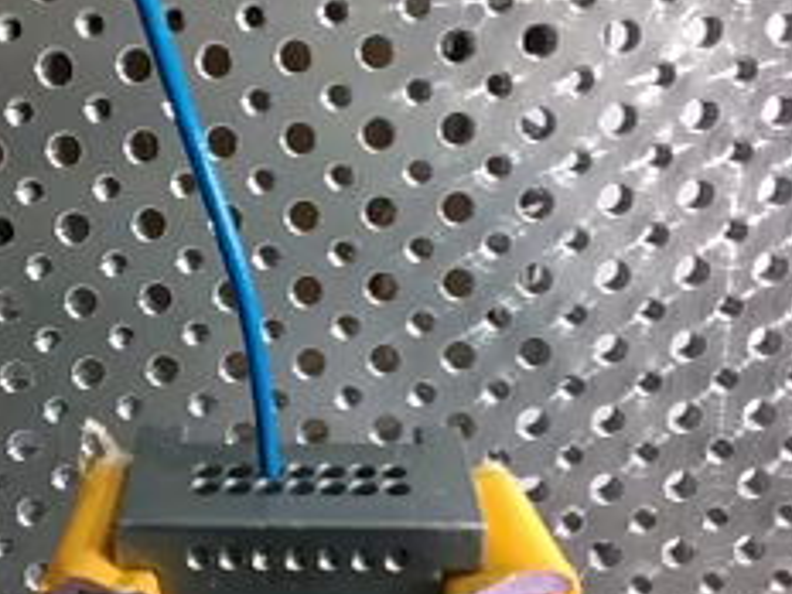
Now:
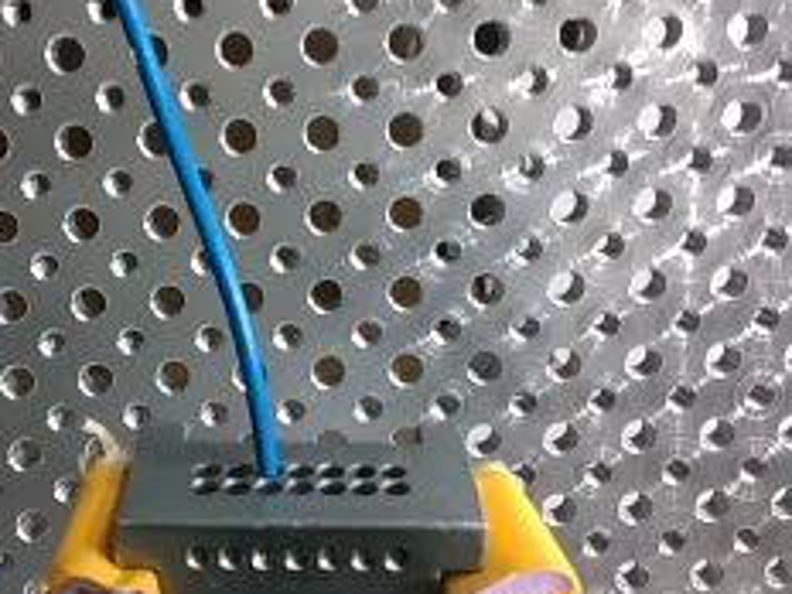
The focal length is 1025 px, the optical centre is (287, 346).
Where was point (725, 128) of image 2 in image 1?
[765, 121]
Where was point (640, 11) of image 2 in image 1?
[681, 12]
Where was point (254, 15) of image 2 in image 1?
[311, 22]
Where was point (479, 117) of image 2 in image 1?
[527, 115]
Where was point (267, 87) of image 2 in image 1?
[325, 90]
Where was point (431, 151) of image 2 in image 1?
[482, 149]
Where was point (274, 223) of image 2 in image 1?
[332, 219]
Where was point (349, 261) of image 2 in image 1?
[403, 254]
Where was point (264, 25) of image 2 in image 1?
[321, 31]
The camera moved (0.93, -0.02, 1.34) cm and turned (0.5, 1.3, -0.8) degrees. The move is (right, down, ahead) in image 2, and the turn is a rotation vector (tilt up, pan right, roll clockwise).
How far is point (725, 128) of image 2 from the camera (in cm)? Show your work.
Same point in image 1: (765, 121)
Lens distortion: small
Without the rotation = (765, 121) rotated by (-0.5, -1.3, 0.8) degrees = (739, 139)
Parallax in x = 739 - 725 = 14 px
Pixels from centre = 739 - 287 = 452 px
Depth = (focal length × move right - pixels from centre × move ahead) / parallax = (1025 × 0.93 - 452 × 1.34) / 14 = (953.25 - 605.68) / 14 = 347.57 / 14 = 24.8 cm
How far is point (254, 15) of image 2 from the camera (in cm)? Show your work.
Same point in image 1: (311, 22)
Lens distortion: small
Without the rotation = (311, 22) rotated by (-0.5, -1.3, 0.8) degrees = (292, 32)
Parallax in x = 292 - 254 = 38 px
Pixels from centre = 292 - 287 = 5 px
Depth = (focal length × move right - pixels from centre × move ahead) / parallax = (1025 × 0.93 - 5 × 1.34) / 38 = (953.25 - 6.7) / 38 = 946.55 / 38 = 24.9 cm
